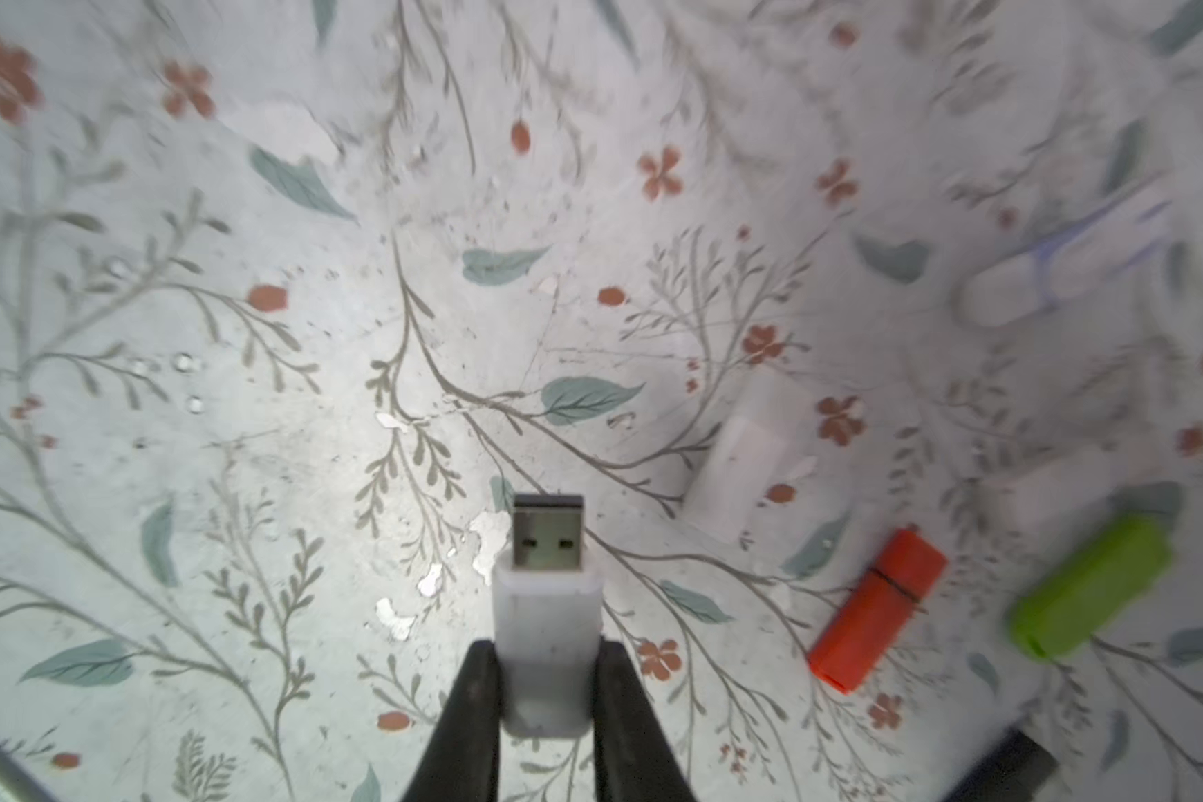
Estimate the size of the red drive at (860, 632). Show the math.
Actual size ≈ 5.4 cm
Edge pixels: (825, 682), (926, 542)
Apparent size = √((926 − 825)² + (682 − 542)²) = 173 px
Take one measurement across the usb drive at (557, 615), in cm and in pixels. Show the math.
Actual size ≈ 2.0 cm
Edge pixels: (493, 614), (601, 617)
Apparent size = √((601 − 493)² + (617 − 614)²) = 108 px
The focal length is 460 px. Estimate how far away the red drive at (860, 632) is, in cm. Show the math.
Distance = focal length × actual size / apparent size = 460 × 5.4 / 173 = 14.4 cm
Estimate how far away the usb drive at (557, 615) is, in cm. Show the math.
Distance = focal length × actual size / apparent size = 460 × 2.0 / 108 = 8.5 cm
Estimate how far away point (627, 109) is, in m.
0.134
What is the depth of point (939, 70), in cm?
13.8
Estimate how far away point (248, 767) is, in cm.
15.5
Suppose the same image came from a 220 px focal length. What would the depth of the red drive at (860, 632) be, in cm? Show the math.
Distance = focal length × actual size / apparent size = 220 × 5.4 / 173 = 6.9 cm
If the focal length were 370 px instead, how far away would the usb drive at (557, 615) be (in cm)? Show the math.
Distance = focal length × actual size / apparent size = 370 × 2.0 / 108 = 6.9 cm
